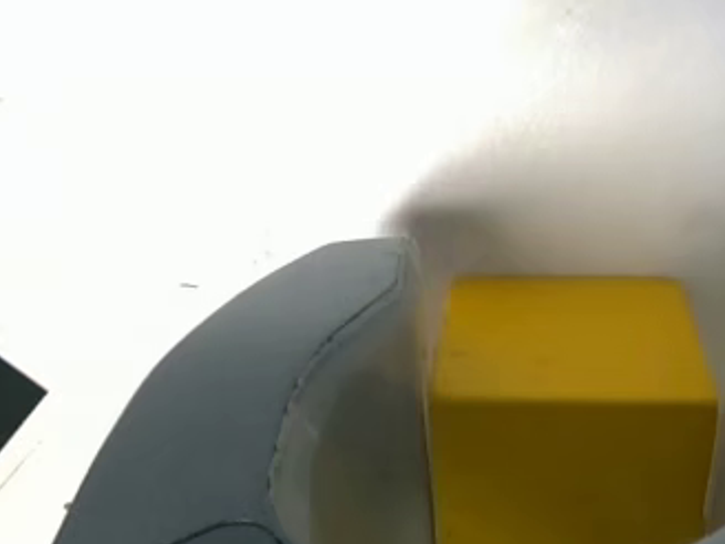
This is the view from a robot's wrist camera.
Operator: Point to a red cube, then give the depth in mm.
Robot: There isn't a red cube in this view.
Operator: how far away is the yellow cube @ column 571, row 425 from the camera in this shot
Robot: 116 mm
